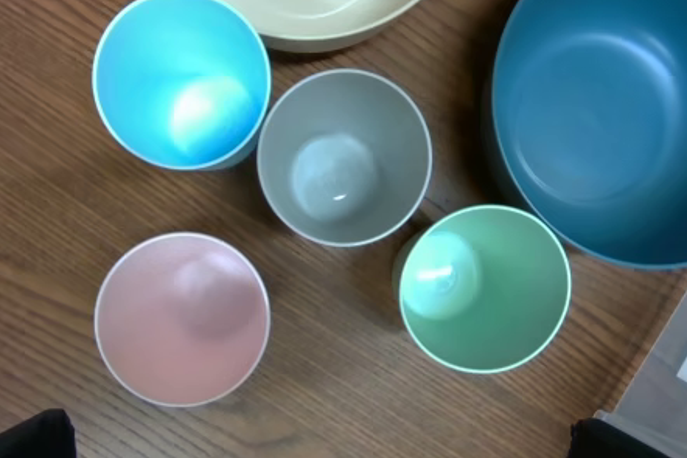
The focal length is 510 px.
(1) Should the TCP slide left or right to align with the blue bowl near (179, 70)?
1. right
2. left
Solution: 2
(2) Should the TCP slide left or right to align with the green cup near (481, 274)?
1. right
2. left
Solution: 1
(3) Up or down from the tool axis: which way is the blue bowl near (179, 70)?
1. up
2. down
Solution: 1
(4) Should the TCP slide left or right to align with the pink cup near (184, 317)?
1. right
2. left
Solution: 2
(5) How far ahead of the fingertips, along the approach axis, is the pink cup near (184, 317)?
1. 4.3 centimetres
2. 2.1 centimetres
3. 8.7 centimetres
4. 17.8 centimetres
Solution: 4
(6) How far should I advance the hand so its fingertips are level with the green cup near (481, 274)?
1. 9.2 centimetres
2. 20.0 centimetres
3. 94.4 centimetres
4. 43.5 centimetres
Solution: 2
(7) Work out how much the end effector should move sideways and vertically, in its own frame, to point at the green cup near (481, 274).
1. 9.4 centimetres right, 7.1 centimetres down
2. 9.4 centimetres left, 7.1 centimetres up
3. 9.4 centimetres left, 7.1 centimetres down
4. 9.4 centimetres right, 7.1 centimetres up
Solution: 1
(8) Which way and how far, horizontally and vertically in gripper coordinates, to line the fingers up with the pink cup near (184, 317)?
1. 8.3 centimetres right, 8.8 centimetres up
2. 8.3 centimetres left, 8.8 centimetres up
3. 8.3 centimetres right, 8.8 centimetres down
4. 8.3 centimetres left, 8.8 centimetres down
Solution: 4
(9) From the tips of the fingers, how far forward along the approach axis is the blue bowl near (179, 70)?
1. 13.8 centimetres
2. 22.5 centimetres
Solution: 2
